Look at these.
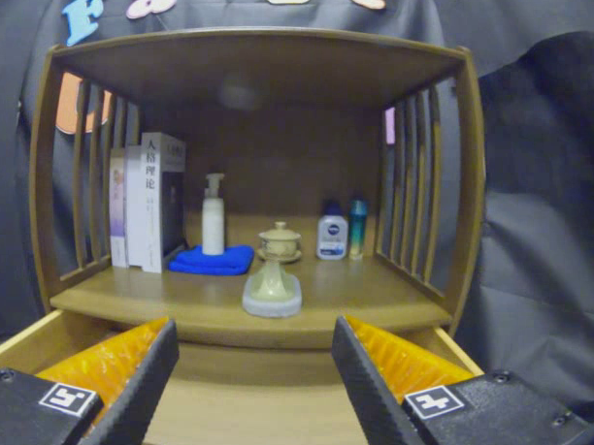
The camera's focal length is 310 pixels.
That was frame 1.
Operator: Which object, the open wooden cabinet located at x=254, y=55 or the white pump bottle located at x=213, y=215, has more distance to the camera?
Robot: The white pump bottle.
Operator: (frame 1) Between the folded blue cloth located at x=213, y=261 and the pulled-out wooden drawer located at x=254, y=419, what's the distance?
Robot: About 13.0 inches.
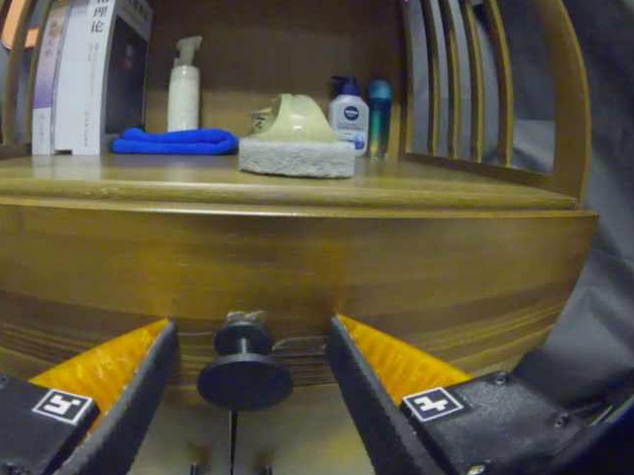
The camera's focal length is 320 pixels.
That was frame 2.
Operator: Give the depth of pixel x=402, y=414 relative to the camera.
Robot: About 3.1 inches.
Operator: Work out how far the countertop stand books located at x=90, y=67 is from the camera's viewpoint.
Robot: About 9.0 inches.
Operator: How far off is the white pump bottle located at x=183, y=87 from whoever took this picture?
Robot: About 14.4 inches.
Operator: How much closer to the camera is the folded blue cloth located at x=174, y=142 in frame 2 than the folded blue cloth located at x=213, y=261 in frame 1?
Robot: 9.2 inches.
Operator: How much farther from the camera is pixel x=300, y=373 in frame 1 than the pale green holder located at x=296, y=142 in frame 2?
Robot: 8.5 inches.
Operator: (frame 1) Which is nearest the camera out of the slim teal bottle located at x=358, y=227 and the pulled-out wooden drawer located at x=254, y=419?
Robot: The pulled-out wooden drawer.
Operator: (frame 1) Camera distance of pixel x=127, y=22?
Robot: About 33.9 inches.
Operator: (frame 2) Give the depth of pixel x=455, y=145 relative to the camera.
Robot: About 14.7 inches.
